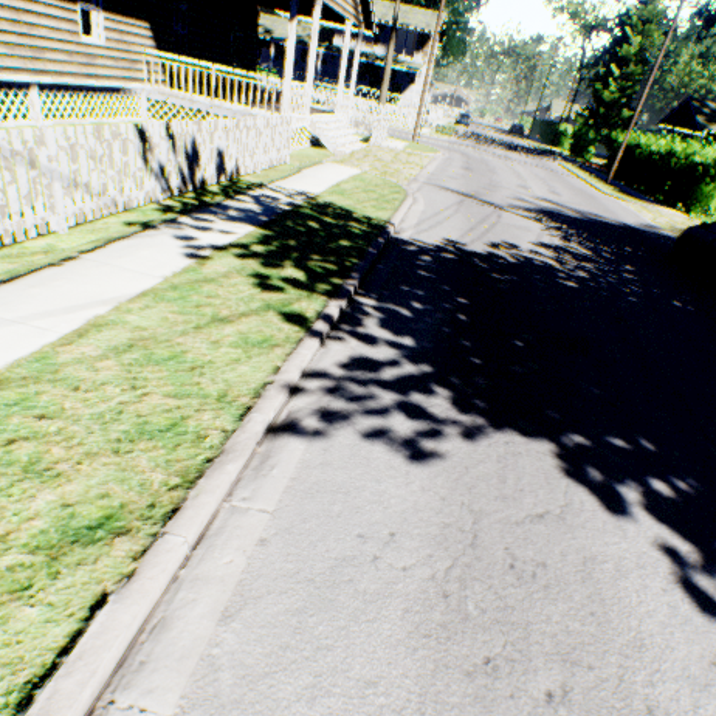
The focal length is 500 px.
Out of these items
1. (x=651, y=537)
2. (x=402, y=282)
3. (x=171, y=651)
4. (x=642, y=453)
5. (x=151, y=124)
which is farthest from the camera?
(x=151, y=124)

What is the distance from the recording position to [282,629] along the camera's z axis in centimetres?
254

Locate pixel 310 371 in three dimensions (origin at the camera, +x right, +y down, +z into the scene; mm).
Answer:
(-478, 159, 5076)

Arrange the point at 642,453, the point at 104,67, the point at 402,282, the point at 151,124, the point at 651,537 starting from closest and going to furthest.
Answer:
the point at 651,537
the point at 642,453
the point at 402,282
the point at 151,124
the point at 104,67

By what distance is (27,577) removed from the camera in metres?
2.46

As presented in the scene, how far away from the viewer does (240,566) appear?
2860 mm

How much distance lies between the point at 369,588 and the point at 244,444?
4.73 feet

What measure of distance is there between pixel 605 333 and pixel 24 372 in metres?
7.44

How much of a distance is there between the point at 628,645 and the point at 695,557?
124cm

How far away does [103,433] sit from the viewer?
3533mm

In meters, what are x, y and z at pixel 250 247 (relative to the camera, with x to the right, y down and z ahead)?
(-1.64, -1.65, 7.87)

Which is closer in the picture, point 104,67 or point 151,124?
point 151,124

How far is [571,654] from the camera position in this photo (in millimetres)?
2668

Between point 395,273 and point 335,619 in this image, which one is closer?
point 335,619

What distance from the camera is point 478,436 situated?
14.9 ft

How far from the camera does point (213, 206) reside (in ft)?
31.5

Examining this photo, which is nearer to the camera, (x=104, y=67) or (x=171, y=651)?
(x=171, y=651)

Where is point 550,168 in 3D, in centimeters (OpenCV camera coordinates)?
(1368, -1318, 3645)

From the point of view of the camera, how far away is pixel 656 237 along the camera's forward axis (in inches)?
671

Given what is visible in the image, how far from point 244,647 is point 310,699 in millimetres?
434

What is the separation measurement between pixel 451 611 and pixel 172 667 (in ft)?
5.10

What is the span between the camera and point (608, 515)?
3827 millimetres

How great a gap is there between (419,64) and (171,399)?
61.1 metres
